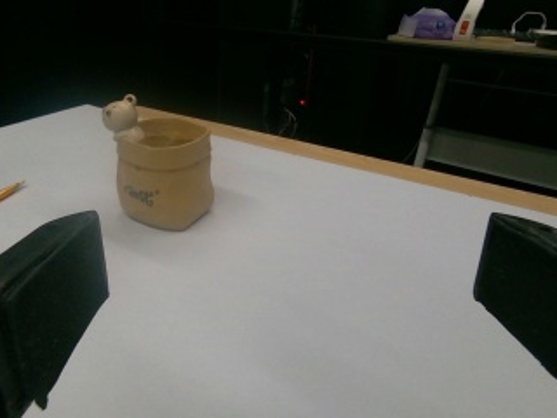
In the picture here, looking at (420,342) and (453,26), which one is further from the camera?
(453,26)

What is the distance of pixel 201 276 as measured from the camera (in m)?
0.272

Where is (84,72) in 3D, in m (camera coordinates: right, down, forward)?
(-0.689, -0.486, 1.297)

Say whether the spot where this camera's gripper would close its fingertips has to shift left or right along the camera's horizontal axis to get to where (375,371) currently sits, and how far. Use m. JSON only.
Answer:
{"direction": "right", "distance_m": 0.051}

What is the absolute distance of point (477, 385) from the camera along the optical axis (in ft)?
0.679

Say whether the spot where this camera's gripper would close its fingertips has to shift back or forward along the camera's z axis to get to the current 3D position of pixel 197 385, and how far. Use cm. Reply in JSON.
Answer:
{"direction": "forward", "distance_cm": 8.3}

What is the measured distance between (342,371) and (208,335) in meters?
0.080

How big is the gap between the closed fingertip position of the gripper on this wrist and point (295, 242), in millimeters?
204

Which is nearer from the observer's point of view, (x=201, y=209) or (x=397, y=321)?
(x=397, y=321)

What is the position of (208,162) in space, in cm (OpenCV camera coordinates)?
(-6.0, -3.9, 31.7)

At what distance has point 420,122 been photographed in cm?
176.4

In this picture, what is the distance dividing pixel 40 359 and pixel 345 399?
0.169 meters

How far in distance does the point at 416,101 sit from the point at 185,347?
1.772 meters

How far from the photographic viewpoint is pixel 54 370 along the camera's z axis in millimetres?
65

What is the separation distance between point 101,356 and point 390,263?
8.30 inches

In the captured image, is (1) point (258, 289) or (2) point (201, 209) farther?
(2) point (201, 209)

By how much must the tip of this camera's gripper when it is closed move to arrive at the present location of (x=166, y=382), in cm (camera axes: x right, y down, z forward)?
(-6.1, 8.5, 8.4)

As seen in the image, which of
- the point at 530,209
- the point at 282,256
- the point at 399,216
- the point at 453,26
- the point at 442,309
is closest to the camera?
the point at 442,309

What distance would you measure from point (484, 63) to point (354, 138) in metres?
0.806

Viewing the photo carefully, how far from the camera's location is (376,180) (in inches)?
16.86

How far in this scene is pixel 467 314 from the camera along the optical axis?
253 millimetres

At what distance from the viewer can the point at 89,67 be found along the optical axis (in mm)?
1310

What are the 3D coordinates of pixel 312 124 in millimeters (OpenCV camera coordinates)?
(185, -466, 2105)

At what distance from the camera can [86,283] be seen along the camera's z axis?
0.076m

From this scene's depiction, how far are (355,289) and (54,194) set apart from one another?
11.90 inches

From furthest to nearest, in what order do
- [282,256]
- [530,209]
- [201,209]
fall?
[530,209]
[201,209]
[282,256]

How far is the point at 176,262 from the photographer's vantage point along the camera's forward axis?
0.930ft
